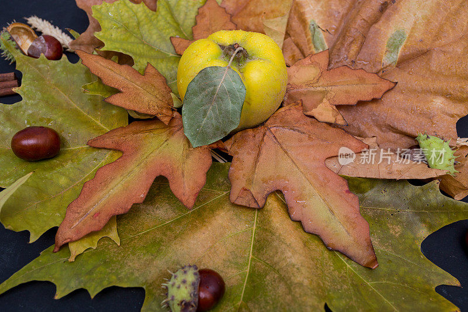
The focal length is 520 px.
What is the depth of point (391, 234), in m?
0.340
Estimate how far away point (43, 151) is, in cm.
34.6
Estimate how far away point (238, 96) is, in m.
0.312
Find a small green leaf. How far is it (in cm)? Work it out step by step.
Pixel: (212, 105)
Opposite edges: (195, 147), (228, 67)
Size in the image = sqrt((228 - 195)**2 + (147 - 67)**2) = 87 px
True size ~ 5.3 cm
Depth = focal length * true size / size in the image = 520 * 5.3 / 87 = 31.7 cm
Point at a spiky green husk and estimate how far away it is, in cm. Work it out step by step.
Pixel: (183, 290)
Opposite edges: (178, 311), (189, 265)
Size in the image = sqrt((189 - 178)**2 + (311 - 265)**2) = 47 px
True size ~ 2.8 cm
Depth = focal length * true size / size in the image = 520 * 2.8 / 47 = 31.0 cm
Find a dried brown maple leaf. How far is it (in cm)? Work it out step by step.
Pixel: (301, 178)
Opposite edges: (253, 129), (376, 265)
Size in the image = sqrt((376 - 253)**2 + (265 - 129)**2) = 183 px
True size ~ 11.8 cm
Depth = focal length * true size / size in the image = 520 * 11.8 / 183 = 33.5 cm
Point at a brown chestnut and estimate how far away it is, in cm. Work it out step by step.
Pixel: (35, 143)
Opposite edges: (11, 144), (59, 141)
Size in the image = sqrt((59 - 11)**2 + (144 - 141)**2) = 48 px
True size ~ 3.3 cm
Depth = focal length * true size / size in the image = 520 * 3.3 / 48 = 35.8 cm
